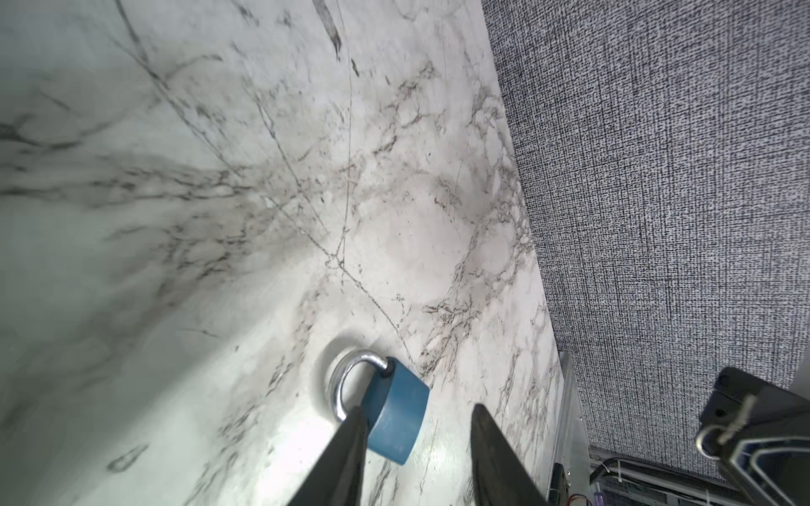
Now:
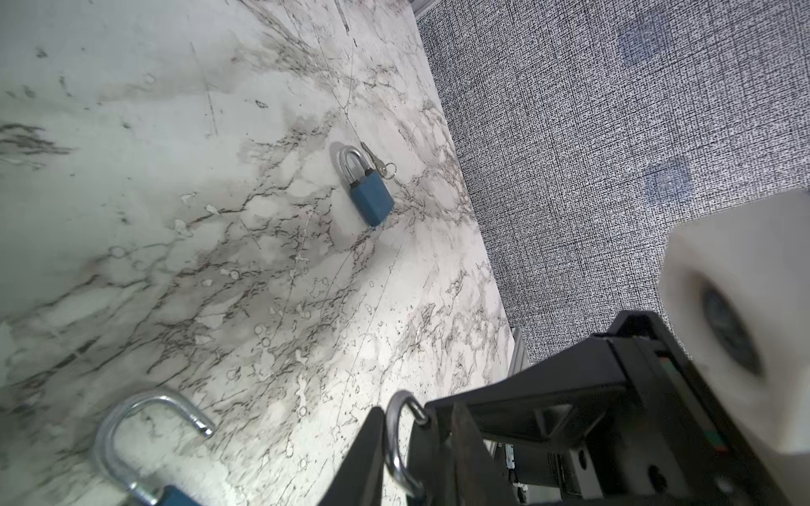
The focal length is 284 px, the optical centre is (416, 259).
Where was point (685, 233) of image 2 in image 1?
moved
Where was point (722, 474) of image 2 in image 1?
moved
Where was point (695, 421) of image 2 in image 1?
moved
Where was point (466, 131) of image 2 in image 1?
[531, 111]
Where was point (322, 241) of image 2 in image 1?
out of view
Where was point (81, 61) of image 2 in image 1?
out of view
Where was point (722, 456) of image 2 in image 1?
moved
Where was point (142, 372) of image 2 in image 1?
out of view
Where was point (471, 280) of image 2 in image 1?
[524, 355]
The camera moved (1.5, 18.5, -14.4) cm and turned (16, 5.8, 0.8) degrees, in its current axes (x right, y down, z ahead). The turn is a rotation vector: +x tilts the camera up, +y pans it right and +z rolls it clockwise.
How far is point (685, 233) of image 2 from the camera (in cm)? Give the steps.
Same point in image 1: it moved, so can't triangulate
Estimated depth ~ 6.3 cm
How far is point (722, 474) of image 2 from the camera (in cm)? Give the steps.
Same point in image 1: it moved, so can't triangulate
Estimated depth ~ 8.1 cm
